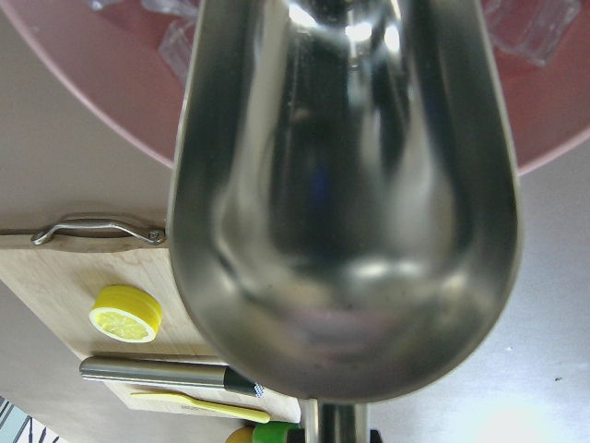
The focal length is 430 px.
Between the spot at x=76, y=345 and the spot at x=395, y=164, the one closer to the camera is the spot at x=395, y=164.
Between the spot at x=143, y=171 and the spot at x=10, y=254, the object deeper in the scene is the spot at x=10, y=254.
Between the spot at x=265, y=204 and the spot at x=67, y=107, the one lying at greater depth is the spot at x=67, y=107.
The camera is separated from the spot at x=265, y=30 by 13.1 centimetres.
